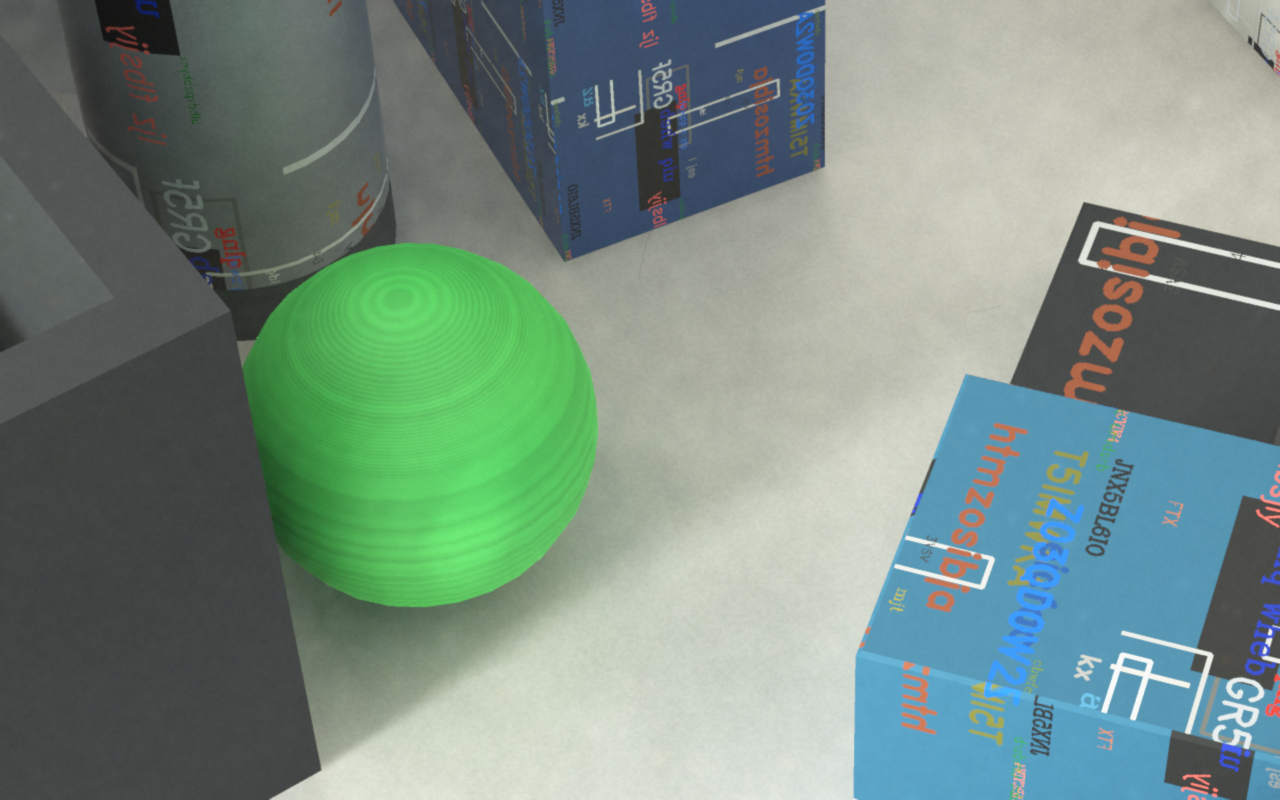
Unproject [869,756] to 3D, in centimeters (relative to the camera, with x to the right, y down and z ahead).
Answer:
(3.7, 5.8, 51.2)

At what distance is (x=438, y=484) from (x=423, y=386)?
1.7 centimetres

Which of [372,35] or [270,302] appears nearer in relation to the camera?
[270,302]

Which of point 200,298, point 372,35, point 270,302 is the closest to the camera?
point 200,298

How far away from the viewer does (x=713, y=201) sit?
2.172ft

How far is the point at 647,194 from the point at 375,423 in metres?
0.122

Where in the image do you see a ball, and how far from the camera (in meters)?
(420,424), 0.549 meters

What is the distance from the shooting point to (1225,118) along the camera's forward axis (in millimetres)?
676

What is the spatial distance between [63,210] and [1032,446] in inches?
6.34

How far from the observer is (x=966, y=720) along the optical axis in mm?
495

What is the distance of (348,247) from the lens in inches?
25.14

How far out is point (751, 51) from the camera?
637 mm

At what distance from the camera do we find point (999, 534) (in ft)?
1.665

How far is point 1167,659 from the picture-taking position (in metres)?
0.489

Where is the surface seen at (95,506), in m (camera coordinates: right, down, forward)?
(-0.085, 0.017, 0.492)

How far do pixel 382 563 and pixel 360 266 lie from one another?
0.054 m

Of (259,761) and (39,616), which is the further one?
(259,761)

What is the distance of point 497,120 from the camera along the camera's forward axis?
664 mm
